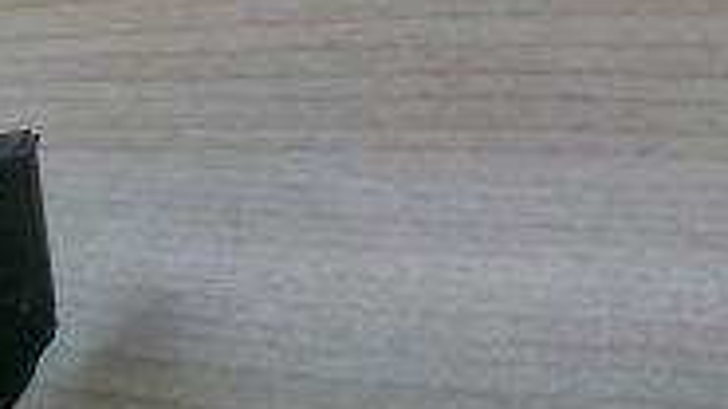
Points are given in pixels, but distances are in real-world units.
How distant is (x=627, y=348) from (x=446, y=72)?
4.3 cm

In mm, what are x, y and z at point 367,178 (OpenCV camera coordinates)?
(1, -4, 113)

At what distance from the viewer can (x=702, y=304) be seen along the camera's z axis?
10.4 cm

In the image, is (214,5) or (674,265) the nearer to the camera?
(674,265)

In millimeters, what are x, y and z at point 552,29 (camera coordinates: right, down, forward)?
(27, -25, 120)

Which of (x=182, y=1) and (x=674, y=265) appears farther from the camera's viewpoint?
(x=182, y=1)

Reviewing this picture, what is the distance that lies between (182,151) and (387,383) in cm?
4.1

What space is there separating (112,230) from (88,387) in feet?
0.065

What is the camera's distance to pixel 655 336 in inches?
4.04

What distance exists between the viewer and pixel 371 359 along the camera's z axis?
104 millimetres

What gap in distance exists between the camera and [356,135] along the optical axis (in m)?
0.116

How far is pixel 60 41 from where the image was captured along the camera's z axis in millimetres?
125

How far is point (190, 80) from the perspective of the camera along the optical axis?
0.121 m

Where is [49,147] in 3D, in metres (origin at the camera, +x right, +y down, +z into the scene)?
(-0.043, -0.008, 0.119)

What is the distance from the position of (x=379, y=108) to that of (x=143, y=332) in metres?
0.042

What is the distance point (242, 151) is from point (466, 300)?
3.6cm

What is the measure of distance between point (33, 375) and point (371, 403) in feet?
0.133

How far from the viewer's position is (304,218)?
11.2 centimetres

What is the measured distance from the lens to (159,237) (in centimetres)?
11.2

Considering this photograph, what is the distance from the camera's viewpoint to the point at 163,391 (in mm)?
104
